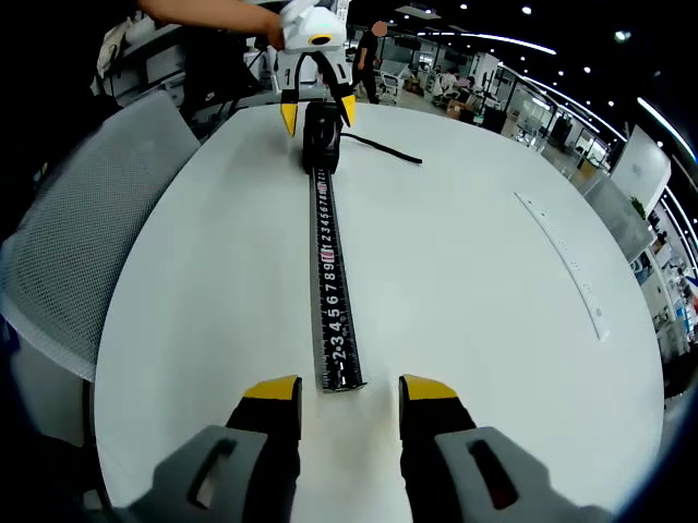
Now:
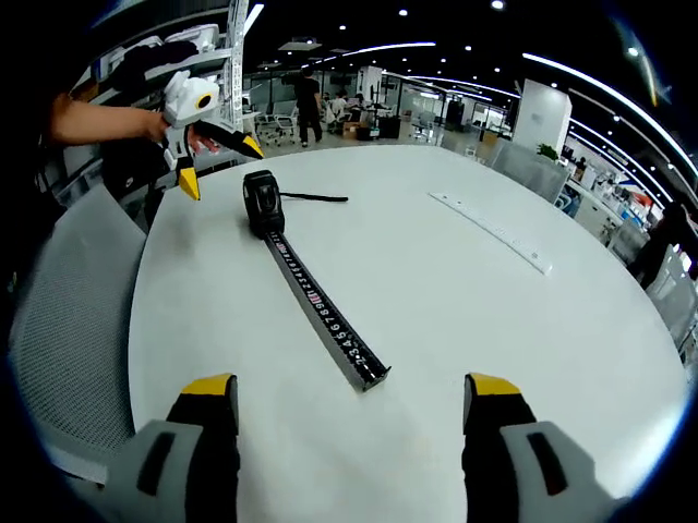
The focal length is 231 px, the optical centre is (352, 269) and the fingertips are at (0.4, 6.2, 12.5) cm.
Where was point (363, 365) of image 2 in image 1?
[339, 361]
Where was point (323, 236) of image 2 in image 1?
[375, 189]
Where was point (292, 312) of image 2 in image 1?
[297, 263]
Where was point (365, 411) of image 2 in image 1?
[323, 413]
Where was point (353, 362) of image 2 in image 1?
[329, 353]
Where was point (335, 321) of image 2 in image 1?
[335, 293]
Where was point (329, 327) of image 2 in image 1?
[325, 297]
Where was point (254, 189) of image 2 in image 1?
[315, 118]
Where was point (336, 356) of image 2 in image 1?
[315, 337]
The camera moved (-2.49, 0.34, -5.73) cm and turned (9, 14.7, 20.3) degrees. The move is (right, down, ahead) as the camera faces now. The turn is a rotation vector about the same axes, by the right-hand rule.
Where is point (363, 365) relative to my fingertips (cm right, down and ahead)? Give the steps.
Same point in image 1: (339, 361)
Lens distortion: small
With the camera's turn undone = (339, 361) rotated by (-9, -14.7, -20.3) degrees = (319, 419)
Disparity in y = 419 - 365 = 54 px
Pixels from centre = 419 - 269 = 150 px
Depth = (focal length * move down - pixels from centre * move ahead) / disparity = (231 * 0.34 - 150 * (-5.73)) / 54 = (78.54 - (-859.5)) / 54 = 938.04 / 54 = 17.4 cm
Right of the camera ≈ 0.9 cm
Down from the camera ≈ 7.7 cm
From the fingertips = (right, down, depth) - fingertips = (0.9, 7.7, 17.4) - (0.4, 6.2, 12.5) = (0.5, 1.5, 4.9) cm
Between the fingers? no
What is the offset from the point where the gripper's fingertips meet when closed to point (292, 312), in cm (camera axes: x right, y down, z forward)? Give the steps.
Same point in image 1: (297, 263)
Lens distortion: small
With the camera's turn undone = (297, 263) rotated by (-9, -14.7, -20.3) degrees = (237, 333)
Disparity in x = 237 - 292 = -55 px
Pixels from centre = 237 - 352 = -115 px
Depth = (focal length * move right - pixels from centre * move ahead) / disparity = (231 * (-2.49) - (-115) * (-5.73)) / (-55) = (-575.19 - 658.95) / (-55) = -1234.14 / (-55) = 22.4 cm
Right of the camera ≈ -6.0 cm
Down from the camera ≈ 4.3 cm
From the fingertips = (right, down, depth) - fingertips = (-6.0, 4.3, 22.4) - (0.4, 6.2, 12.5) = (-6.4, -1.9, 9.9) cm
Between the fingers? no
